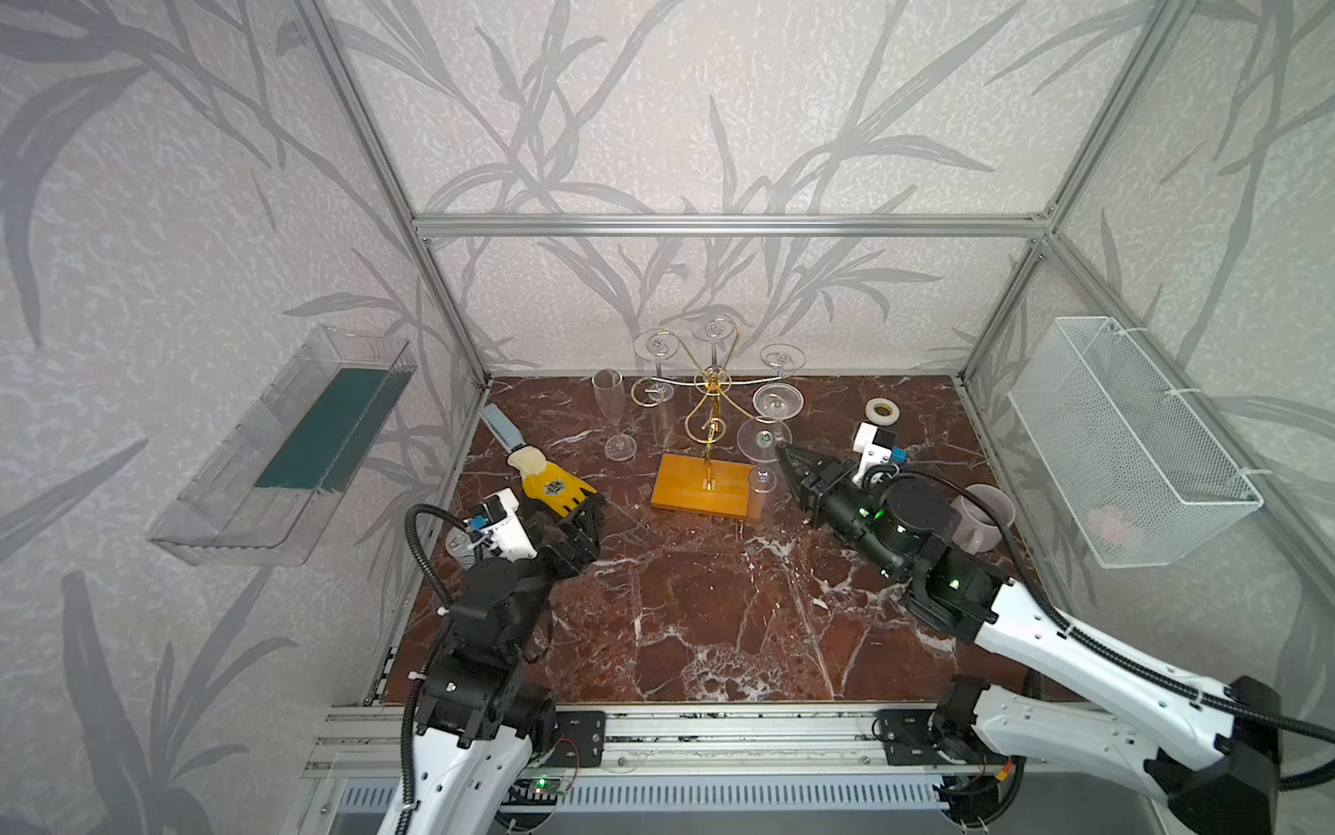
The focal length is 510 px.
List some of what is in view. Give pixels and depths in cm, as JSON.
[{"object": "back-left clear wine glass", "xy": [657, 346], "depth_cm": 80.1}, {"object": "back-centre clear wine glass", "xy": [713, 328], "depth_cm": 82.7}, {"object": "white wire basket", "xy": [1153, 486], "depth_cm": 62.5}, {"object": "back-right clear wine glass", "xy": [785, 360], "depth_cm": 80.2}]
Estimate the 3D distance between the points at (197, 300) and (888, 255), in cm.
108.4
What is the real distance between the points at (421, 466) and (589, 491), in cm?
35.0
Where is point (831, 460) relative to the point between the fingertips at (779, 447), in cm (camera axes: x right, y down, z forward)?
5.6, 1.4, -4.8
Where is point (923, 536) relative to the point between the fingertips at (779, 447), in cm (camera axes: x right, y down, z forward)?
11.3, 7.6, -17.2
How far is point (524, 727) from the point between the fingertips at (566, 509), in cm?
27.2
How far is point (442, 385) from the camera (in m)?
1.126
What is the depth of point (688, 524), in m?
0.983
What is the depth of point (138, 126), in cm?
51.7
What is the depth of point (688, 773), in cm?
72.6
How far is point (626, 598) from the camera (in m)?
0.895
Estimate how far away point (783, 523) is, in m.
0.980
